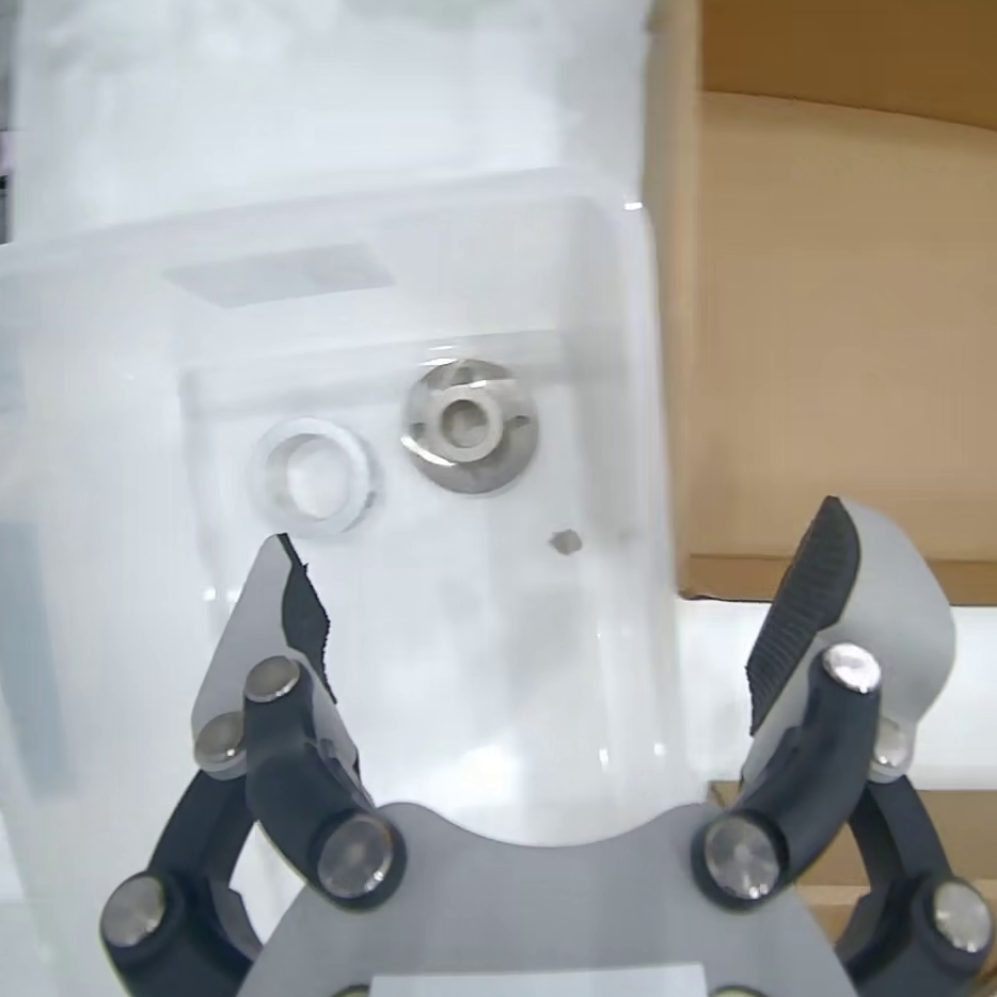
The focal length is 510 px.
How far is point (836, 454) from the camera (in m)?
0.231
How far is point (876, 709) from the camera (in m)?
0.071
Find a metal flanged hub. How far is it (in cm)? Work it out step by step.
Position in the image: (501, 450)
Opposite edges: (463, 493), (479, 359)
Size in the image = √((479 − 463)² + (493 − 359)²) = 135 px
Real size ≈ 5.9 cm
Distance = focal length × real size ÷ size in the image = 510 × 5.9 ÷ 135 = 22.3 cm
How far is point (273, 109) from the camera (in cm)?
21.4
